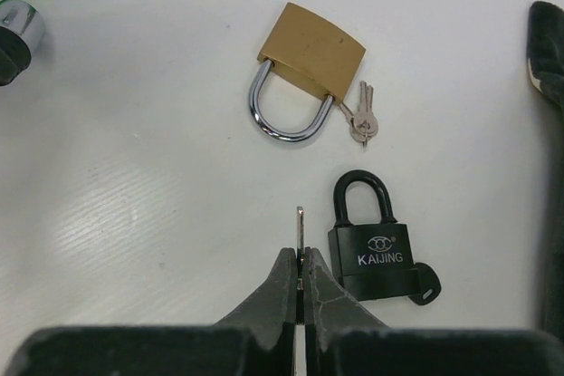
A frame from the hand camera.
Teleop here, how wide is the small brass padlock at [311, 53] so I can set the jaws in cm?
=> Something like 6.5 cm.
